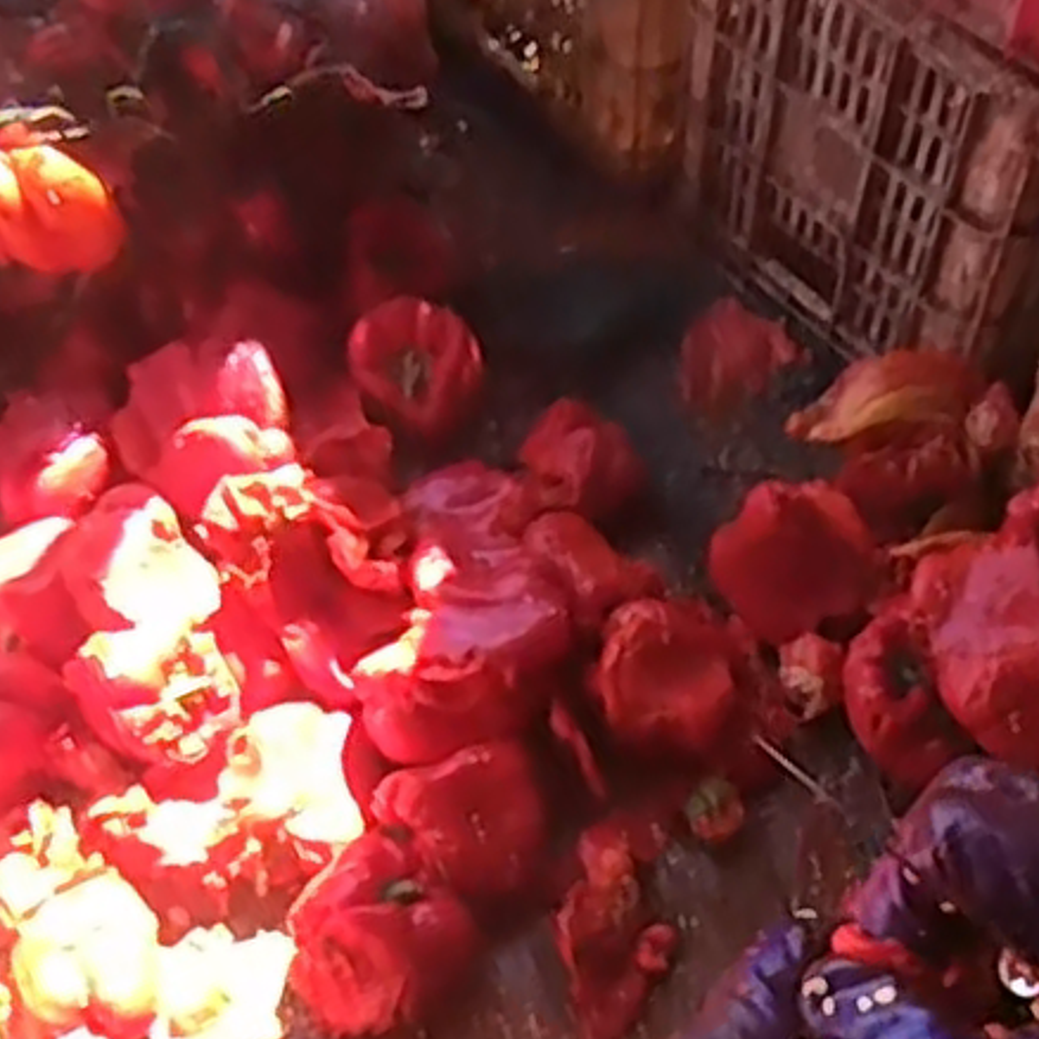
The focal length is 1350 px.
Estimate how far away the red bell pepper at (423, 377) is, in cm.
100.2
